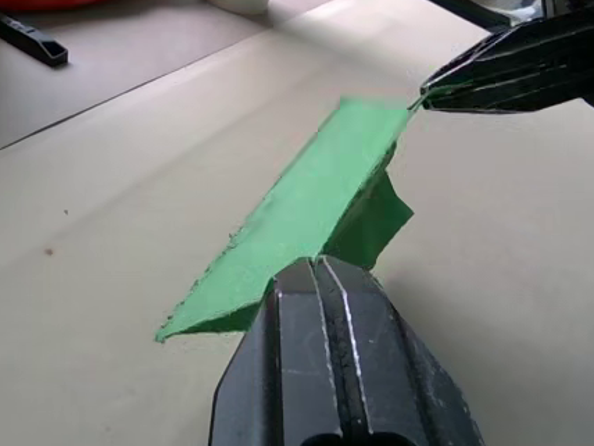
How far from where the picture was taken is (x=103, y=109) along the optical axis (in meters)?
0.289

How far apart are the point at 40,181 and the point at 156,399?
11.6 cm

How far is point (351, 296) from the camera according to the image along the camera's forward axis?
0.073m

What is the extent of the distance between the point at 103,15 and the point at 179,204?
0.607 ft

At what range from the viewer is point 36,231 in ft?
0.712

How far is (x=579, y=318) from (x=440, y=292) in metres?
0.086

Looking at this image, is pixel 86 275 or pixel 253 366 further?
pixel 86 275

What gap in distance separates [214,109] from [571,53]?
7.63 inches

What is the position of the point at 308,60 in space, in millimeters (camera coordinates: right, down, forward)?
(9, -123, 419)

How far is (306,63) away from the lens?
1.362 feet

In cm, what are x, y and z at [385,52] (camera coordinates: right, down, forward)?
(7.7, -14.9, 48.6)

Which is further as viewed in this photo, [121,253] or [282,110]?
[282,110]

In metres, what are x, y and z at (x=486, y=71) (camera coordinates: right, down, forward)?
(0.065, -0.052, 0.191)

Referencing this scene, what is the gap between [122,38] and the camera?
35.0 centimetres

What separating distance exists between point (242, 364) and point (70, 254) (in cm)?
17.1

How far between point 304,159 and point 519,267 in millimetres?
171

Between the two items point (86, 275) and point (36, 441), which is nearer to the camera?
point (36, 441)

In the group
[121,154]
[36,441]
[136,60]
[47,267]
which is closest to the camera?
[36,441]

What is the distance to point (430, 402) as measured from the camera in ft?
0.206

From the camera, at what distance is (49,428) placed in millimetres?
162

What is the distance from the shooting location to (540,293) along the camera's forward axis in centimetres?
29.4

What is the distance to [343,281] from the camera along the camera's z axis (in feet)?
0.253

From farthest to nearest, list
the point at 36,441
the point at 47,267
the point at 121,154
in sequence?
the point at 121,154
the point at 47,267
the point at 36,441
